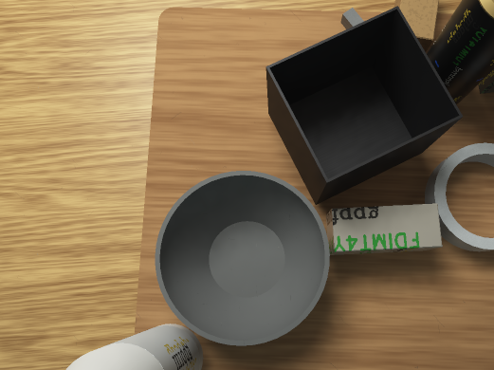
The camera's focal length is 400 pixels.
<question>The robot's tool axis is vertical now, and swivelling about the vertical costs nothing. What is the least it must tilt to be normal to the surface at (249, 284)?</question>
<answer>around 0°</answer>
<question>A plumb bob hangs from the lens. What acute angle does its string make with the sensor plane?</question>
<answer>around 76°</answer>
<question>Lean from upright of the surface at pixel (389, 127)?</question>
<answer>around 90°</answer>
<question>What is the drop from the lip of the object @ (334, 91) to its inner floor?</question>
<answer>around 0.085 m</answer>
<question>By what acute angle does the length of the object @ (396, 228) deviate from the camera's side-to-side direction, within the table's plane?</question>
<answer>around 2°</answer>
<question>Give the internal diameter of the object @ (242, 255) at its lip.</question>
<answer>around 0.131 m</answer>
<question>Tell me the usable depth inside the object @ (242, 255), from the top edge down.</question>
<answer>around 0.049 m</answer>
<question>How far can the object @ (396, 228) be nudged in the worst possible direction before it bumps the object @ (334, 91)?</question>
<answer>around 0.014 m</answer>
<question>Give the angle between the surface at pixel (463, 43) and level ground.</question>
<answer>around 90°</answer>
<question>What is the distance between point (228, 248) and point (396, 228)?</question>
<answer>around 0.150 m</answer>
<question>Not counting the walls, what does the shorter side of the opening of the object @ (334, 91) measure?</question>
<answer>around 0.097 m</answer>
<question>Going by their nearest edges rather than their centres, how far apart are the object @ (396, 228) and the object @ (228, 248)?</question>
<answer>around 0.008 m</answer>
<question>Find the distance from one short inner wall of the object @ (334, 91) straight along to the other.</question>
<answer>around 0.110 m</answer>
